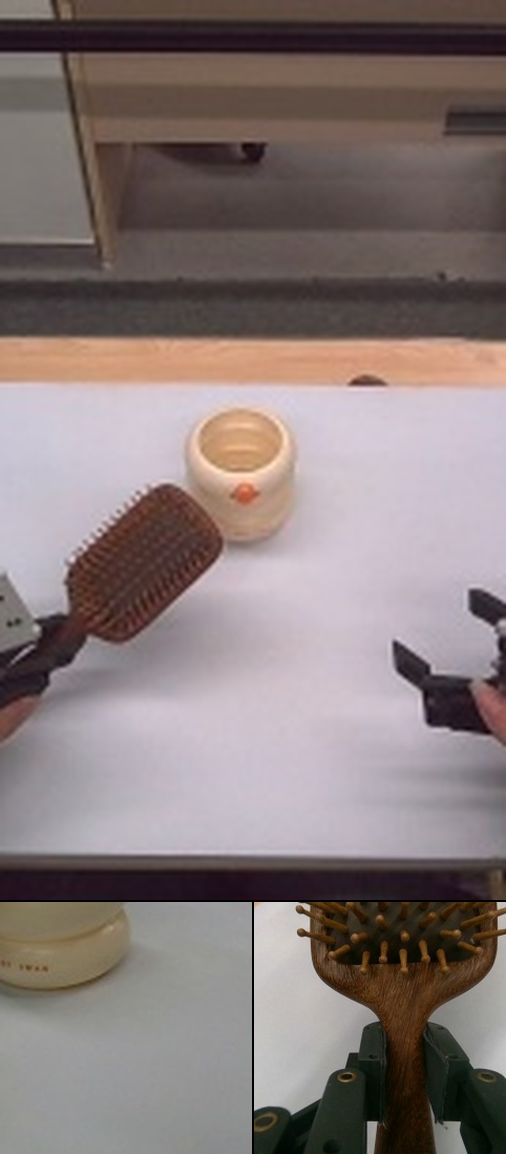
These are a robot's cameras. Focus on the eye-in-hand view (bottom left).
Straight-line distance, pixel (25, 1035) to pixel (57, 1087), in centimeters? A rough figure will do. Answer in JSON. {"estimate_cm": 5}
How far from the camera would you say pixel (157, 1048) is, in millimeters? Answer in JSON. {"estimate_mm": 247}
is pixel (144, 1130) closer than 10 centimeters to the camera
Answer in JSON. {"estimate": false}
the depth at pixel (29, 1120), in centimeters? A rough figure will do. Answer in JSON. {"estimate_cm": 21}
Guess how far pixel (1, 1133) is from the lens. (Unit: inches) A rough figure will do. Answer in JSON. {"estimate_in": 8}
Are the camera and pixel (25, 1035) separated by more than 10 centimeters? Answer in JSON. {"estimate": true}
